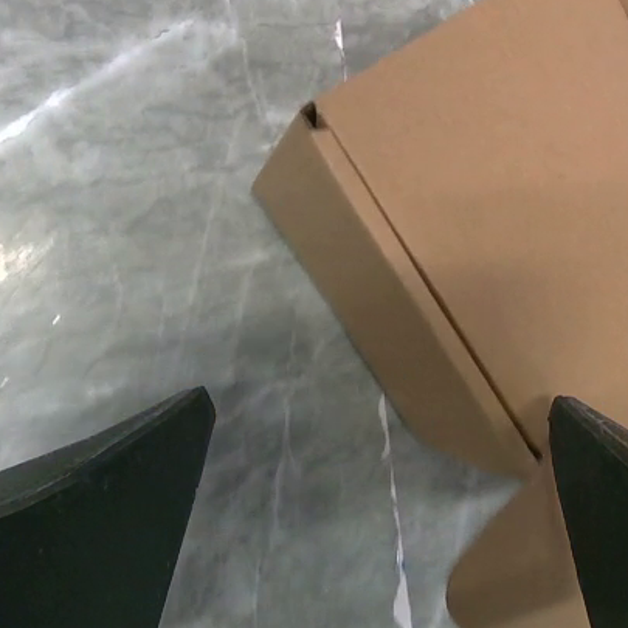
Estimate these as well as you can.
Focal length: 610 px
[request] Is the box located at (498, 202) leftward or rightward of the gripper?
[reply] Right.
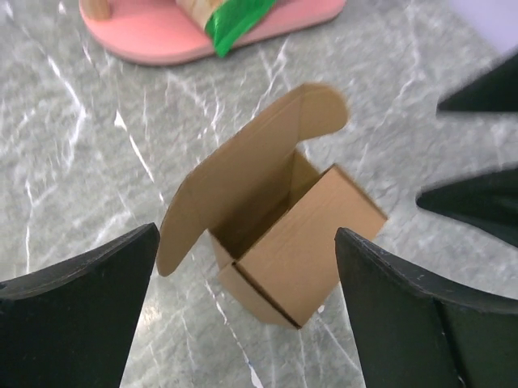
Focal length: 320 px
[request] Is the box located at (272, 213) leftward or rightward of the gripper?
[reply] Right.
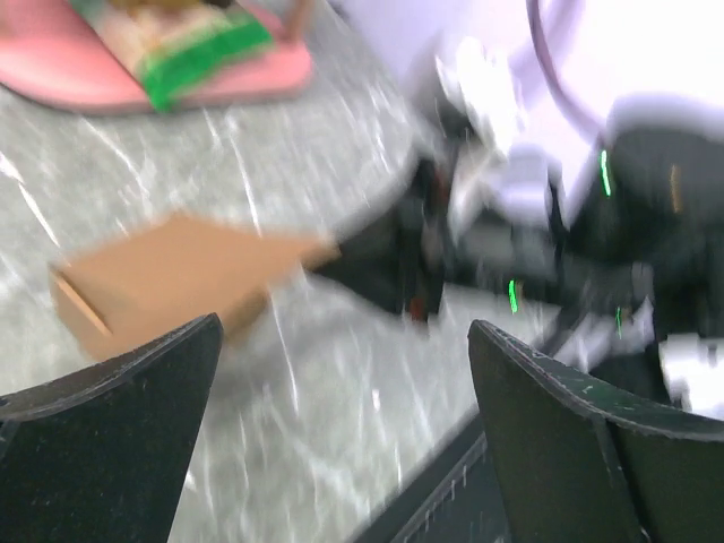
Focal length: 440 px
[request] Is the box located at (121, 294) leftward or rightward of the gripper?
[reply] Left.
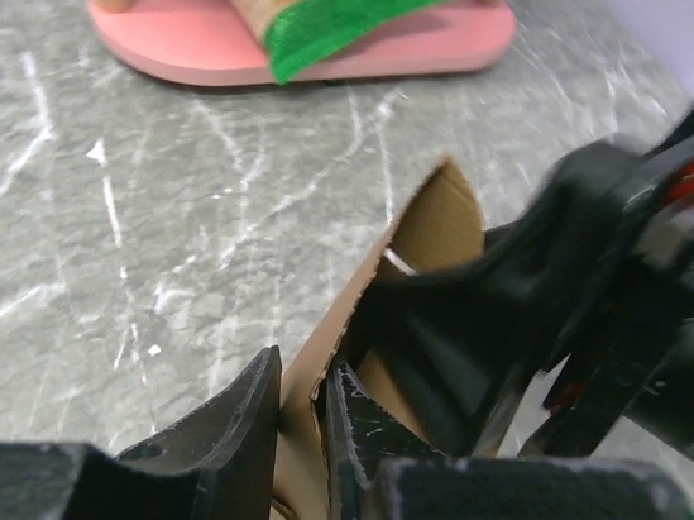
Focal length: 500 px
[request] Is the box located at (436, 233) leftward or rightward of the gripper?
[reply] Right.
